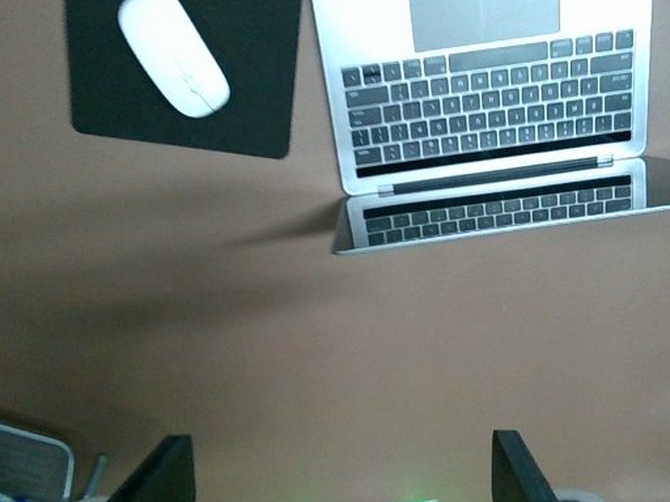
Q1. How close are the fingertips to the mouse located at (x=165, y=41), distance-wise?
A1. 404 mm.

Q2. how far ahead of the gripper tips is the laptop located at (x=484, y=58) along its axis
A2. That'd be 321 mm.

Q3. What lateral offset separates the laptop located at (x=484, y=58) from the gripper's fingertips?
A3. Should be 109 mm to the right.

